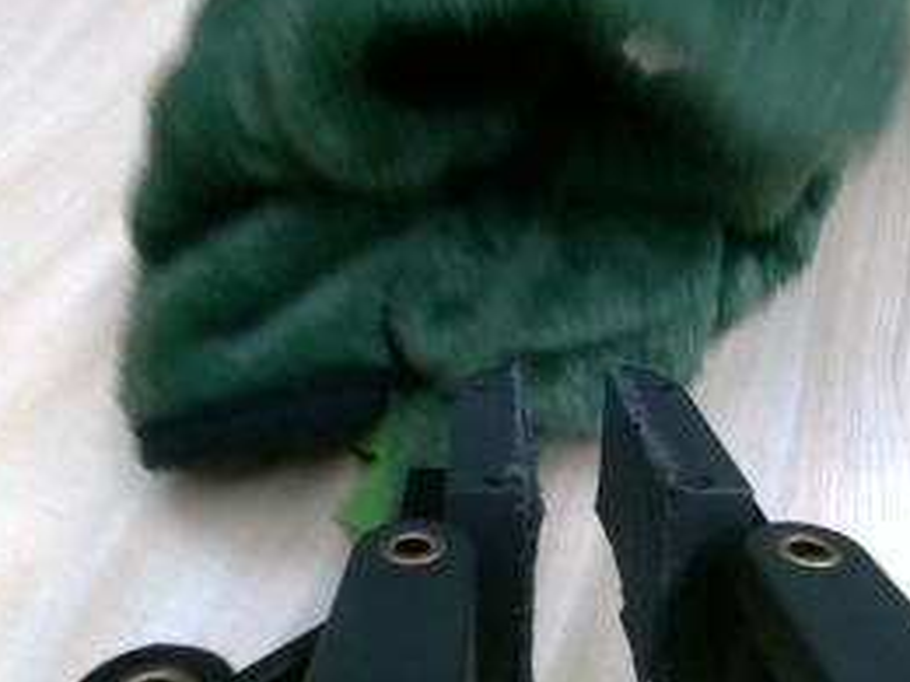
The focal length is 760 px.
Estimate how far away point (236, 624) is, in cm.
13.6
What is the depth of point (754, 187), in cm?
14.1
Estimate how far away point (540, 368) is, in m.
0.146
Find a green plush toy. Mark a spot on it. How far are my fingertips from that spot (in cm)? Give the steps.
Where the fingertips would meet: pixel (566, 425), depth ≈ 11.2 cm
Green plush toy: pixel (495, 159), depth ≈ 14.3 cm
Ahead = object depth − fingertip depth = 14.3 − 11.2 = 3.1 cm
Right of the fingertips ≈ -1.0 cm
Down from the fingertips ≈ -4.8 cm
Total distance = √(ahead² + right² + down²) = √(3.1² + (-1.0)² + (-4.8)²) = 5.8 cm
